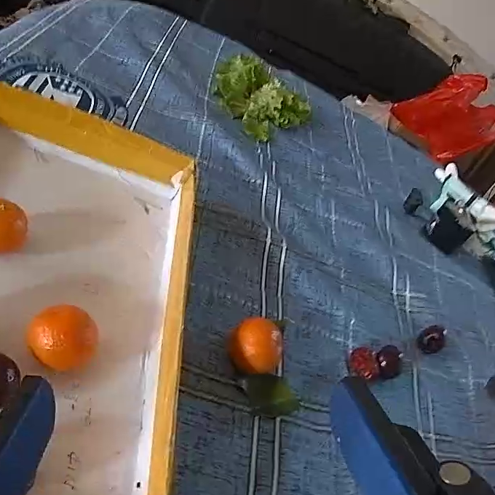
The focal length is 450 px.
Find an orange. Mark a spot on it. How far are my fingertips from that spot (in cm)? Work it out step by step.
Where the fingertips would meet: pixel (192, 378), depth ≈ 13.1 cm
Orange: pixel (60, 335), depth ≈ 21.6 cm
Forward = object depth - fingertip depth = 21.6 - 13.1 = 8.5 cm
Right of the fingertips ≈ -6.7 cm
Down from the fingertips ≈ 0.3 cm
Distance = sqrt(forward^2 + right^2 + down^2) = sqrt(8.5^2 + (-6.7)^2 + 0.3^2) = 10.8 cm
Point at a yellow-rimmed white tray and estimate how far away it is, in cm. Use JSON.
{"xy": [108, 201], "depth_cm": 33.6}
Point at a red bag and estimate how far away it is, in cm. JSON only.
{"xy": [452, 128], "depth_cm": 115.0}
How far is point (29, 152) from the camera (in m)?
0.33
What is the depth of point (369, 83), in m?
1.45
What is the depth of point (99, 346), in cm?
25.4
